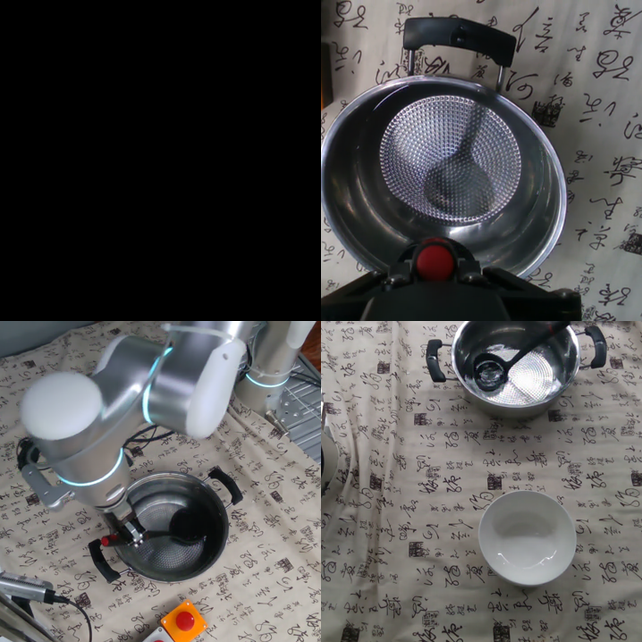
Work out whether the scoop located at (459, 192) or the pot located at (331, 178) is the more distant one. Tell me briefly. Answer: The scoop, by depth.
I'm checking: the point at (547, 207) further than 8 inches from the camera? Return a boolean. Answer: true
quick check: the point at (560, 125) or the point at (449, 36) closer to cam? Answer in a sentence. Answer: That would be the point at (449, 36).
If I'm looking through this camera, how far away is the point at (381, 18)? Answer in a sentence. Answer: The camera is 18.3 inches from the point at (381, 18).
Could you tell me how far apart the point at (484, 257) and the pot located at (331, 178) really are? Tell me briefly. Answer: Straight line: 8.7 inches.
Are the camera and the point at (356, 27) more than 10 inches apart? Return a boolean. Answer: true
